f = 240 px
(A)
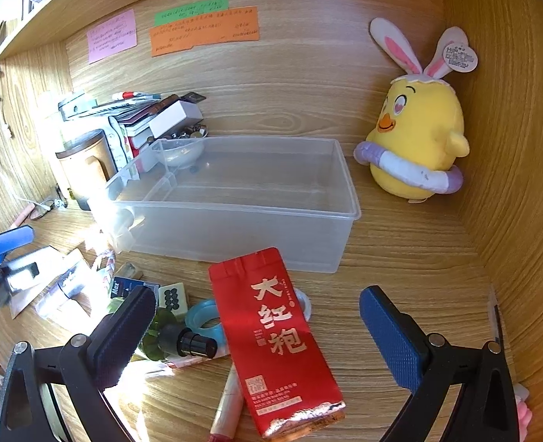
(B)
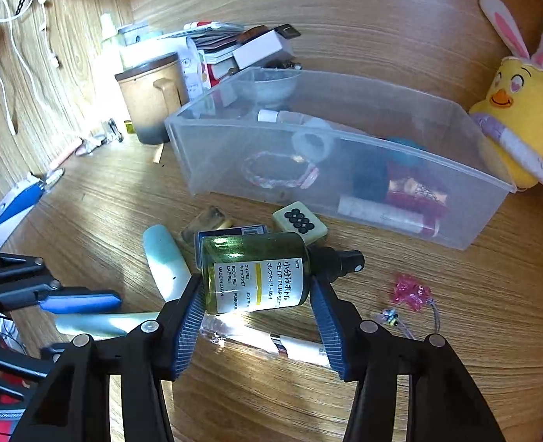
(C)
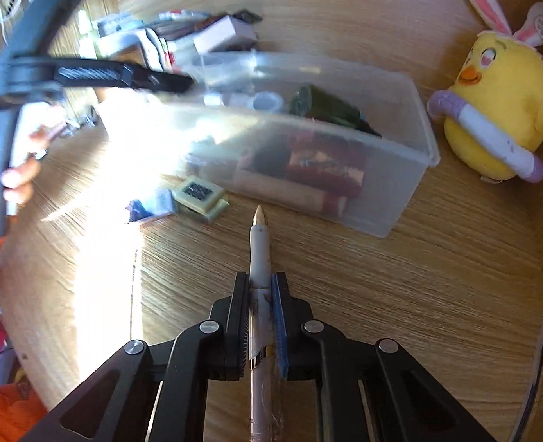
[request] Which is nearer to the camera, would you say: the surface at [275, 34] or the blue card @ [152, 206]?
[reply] blue card @ [152, 206]
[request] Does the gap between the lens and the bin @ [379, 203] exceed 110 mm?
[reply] Yes.
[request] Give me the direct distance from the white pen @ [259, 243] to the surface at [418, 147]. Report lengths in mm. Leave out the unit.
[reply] 118
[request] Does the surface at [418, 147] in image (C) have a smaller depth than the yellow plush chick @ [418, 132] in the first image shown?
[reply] Yes.
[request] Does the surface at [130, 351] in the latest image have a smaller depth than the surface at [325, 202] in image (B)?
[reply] Yes.
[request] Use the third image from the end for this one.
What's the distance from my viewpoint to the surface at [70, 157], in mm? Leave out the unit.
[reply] 249
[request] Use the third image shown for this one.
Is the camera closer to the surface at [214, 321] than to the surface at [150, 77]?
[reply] Yes.
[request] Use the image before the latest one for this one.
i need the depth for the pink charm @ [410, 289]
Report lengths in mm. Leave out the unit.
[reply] 136
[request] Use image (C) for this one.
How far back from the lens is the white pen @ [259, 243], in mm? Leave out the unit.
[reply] 141
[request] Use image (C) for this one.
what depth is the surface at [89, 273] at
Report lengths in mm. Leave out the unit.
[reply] 143
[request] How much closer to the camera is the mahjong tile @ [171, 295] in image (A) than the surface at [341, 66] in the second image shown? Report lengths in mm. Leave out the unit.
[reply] 129
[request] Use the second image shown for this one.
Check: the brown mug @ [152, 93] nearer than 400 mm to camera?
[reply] Yes.
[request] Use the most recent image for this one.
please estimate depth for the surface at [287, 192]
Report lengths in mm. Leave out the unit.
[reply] 162
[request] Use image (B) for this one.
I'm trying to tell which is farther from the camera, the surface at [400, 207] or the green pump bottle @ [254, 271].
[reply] surface at [400, 207]
